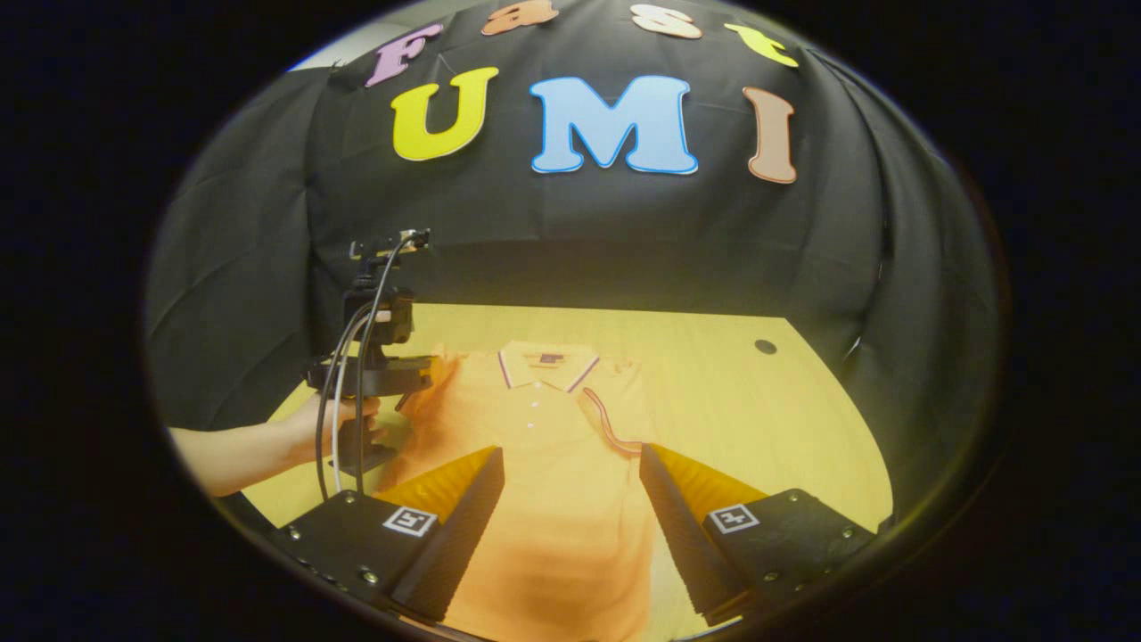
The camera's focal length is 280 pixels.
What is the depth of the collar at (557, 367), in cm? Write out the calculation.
Physical size ~ 15.8 cm
Edges: (500, 364), (590, 369)
Size in pixels = sqrt((590 - 500)**2 + (369 - 364)**2) = 90 px
Distance from the camera = focal length * physical size / size in pixels = 280 * 15.8 / 90 = 49.2 cm
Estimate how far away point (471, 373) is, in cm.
46.2
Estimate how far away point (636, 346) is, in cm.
54.8
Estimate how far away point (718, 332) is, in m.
0.585
